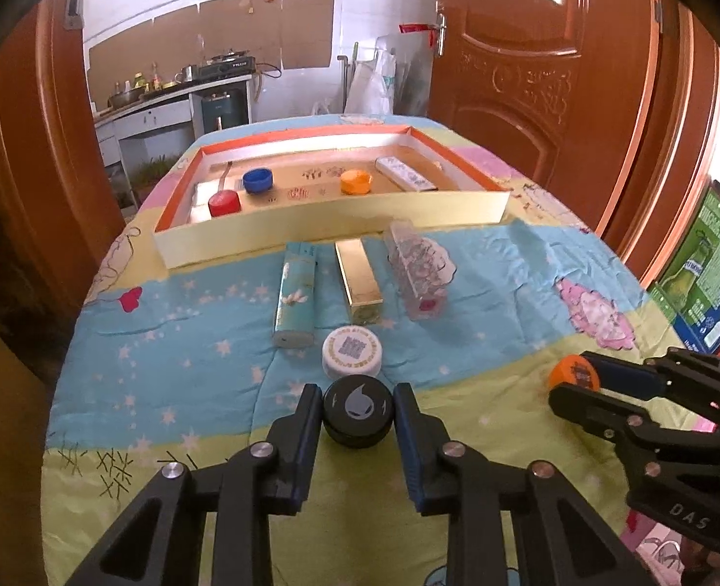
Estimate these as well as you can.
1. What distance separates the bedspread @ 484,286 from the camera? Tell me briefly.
The bedspread @ 484,286 lies at roughly 19.5 cm from the camera.
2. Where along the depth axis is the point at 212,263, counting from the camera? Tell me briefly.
The point at 212,263 sits 20.1 cm from the camera.
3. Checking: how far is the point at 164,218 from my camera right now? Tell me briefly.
The point at 164,218 appears at a camera distance of 19.9 cm.
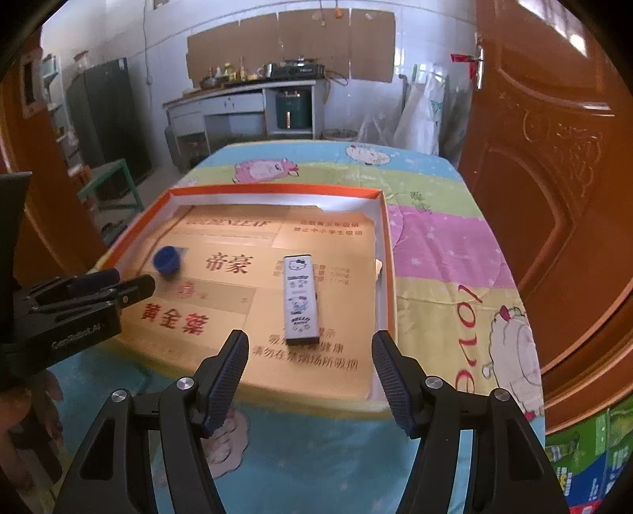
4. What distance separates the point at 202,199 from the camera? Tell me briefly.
The point at 202,199 lies at roughly 30.8 cm from the camera.
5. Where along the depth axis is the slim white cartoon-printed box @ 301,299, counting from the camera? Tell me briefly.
The slim white cartoon-printed box @ 301,299 sits 18.7 cm from the camera.
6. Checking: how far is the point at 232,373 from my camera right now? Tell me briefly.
The point at 232,373 appears at a camera distance of 8.9 cm.
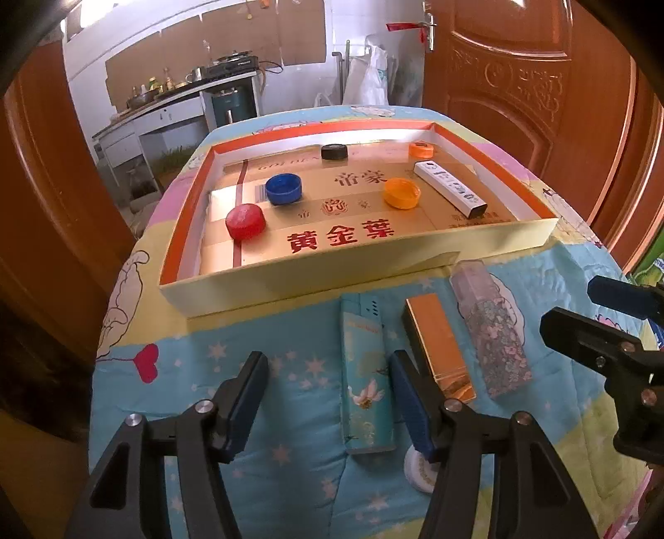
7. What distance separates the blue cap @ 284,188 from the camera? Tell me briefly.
The blue cap @ 284,188 lies at roughly 19.5 cm from the camera.
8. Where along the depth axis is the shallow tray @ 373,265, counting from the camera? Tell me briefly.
The shallow tray @ 373,265 sits 14.1 cm from the camera.
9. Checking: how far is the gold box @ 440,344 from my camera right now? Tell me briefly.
The gold box @ 440,344 appears at a camera distance of 11.0 cm.
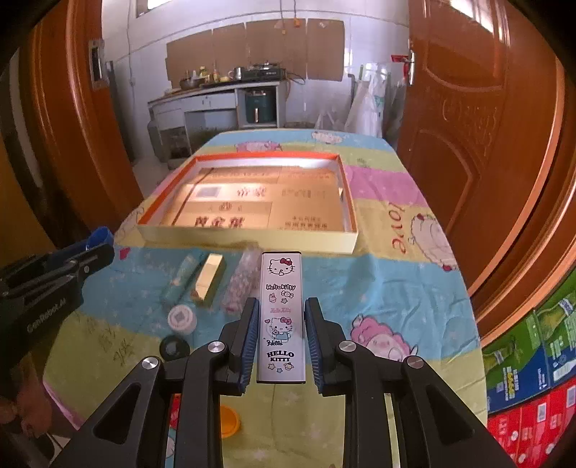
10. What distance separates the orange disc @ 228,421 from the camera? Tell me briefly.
The orange disc @ 228,421 lies at roughly 13.5 cm from the camera.
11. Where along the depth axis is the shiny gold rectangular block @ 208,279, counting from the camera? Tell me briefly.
The shiny gold rectangular block @ 208,279 sits 22.4 cm from the camera.
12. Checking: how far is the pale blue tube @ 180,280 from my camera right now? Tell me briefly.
The pale blue tube @ 180,280 appears at a camera distance of 23.1 cm.
